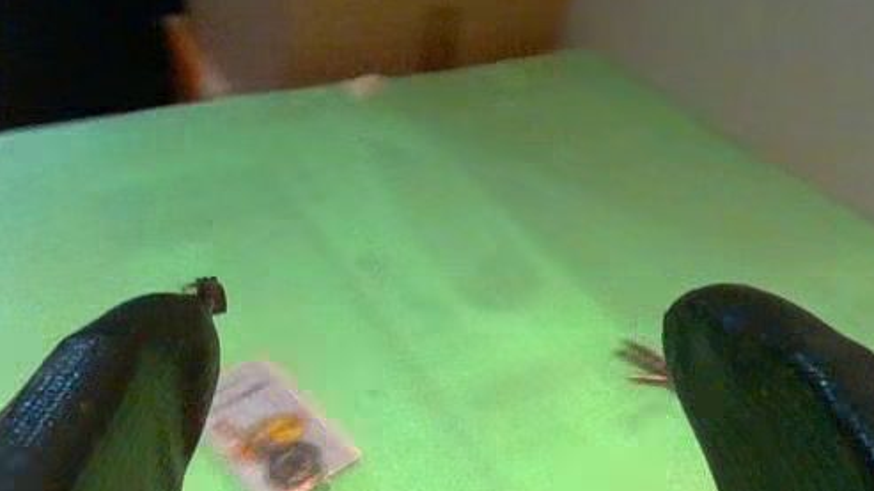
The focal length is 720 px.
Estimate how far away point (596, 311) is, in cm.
43.1
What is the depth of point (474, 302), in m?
0.43
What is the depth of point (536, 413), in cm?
36.3
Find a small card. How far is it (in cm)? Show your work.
Pixel: (270, 438)
Edges: (227, 465), (307, 404)
Apparent span = √((307 - 227)² + (465 - 404)²) = 101 px
True span ≈ 4.7 cm
Depth = focal length × true span / apparent span = 720 × 4.7 / 101 = 33.5 cm
